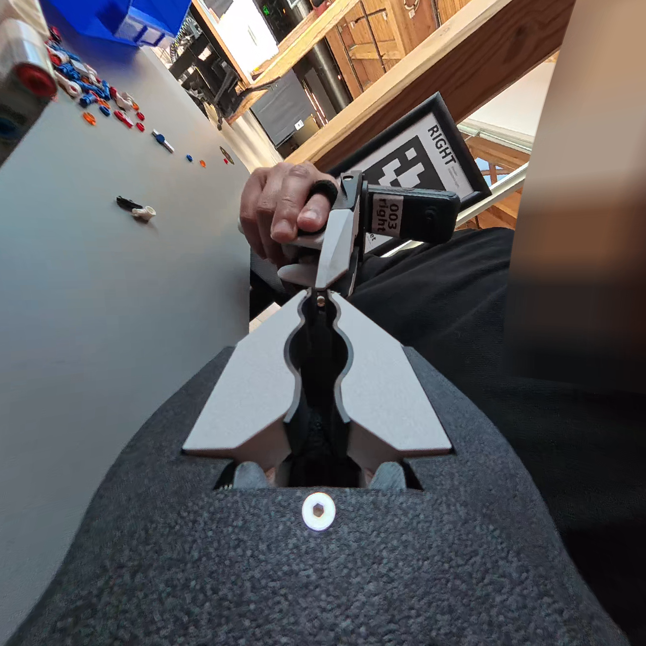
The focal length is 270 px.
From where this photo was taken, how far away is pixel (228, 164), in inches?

19 inches

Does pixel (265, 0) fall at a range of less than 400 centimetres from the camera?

No

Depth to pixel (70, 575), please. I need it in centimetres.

5 centimetres

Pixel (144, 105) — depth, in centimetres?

31 centimetres

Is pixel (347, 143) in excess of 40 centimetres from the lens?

Yes

